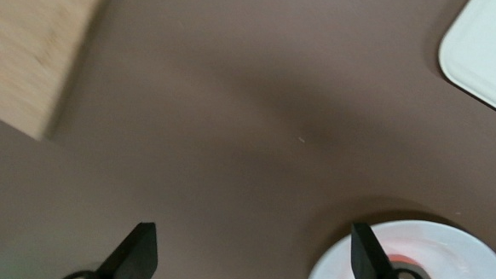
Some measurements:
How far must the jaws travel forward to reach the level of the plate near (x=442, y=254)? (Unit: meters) 0.196 m
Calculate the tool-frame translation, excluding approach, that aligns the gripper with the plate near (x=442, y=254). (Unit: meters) 0.199 m to the right and 0.125 m down
